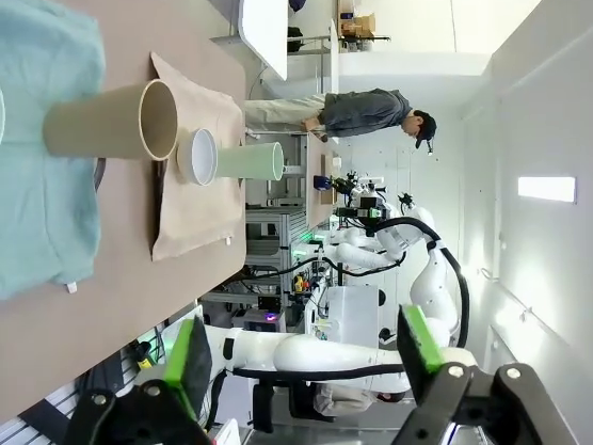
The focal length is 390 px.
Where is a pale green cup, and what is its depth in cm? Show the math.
Position in the image: (252, 161)
Endpoints: (249, 145), (249, 178)
Size in pixels = 178 - 145 = 33 px
Real size ~ 7.5 cm
Distance = focal length * real size / size in pixels = 390 * 7.5 / 33 = 88.6 cm
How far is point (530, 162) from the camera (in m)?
3.16
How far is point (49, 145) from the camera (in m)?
0.37
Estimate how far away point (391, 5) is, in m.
5.15
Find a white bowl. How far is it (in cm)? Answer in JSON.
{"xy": [190, 162], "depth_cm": 67.3}
